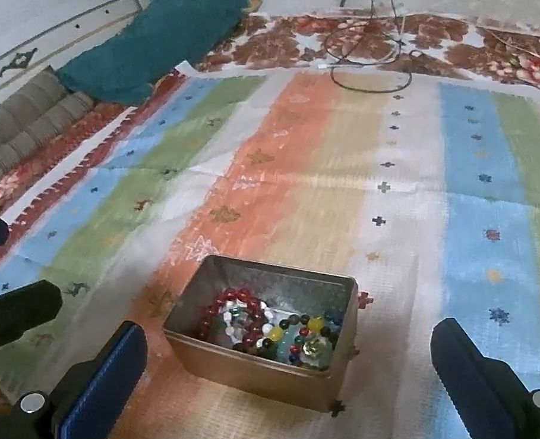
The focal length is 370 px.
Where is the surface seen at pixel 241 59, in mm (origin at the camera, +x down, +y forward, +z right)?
(-433, 924, -82)

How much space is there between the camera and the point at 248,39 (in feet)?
3.267

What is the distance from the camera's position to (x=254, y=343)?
31.9 centimetres

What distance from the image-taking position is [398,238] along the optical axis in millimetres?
391

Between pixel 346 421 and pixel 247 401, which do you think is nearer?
pixel 346 421

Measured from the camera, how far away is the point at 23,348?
0.335 m

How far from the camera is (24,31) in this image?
0.808 metres

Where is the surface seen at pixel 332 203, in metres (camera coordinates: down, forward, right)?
(-0.021, 0.454, 0.079)

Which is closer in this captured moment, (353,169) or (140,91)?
(353,169)

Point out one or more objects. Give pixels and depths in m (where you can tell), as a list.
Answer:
- coloured beads [307,335]: 0.317 m
- red bracelet [236,306]
- tin [263,373]: 0.250 m

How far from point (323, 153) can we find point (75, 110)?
2.237ft

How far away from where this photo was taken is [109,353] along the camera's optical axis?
0.298 ft

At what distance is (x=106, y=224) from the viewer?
1.620 feet

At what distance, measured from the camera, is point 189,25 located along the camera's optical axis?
0.940m

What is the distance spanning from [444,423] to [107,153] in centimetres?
69.3

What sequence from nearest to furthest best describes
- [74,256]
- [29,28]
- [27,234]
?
1. [74,256]
2. [27,234]
3. [29,28]

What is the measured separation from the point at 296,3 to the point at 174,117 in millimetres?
645

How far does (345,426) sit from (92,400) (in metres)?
0.231
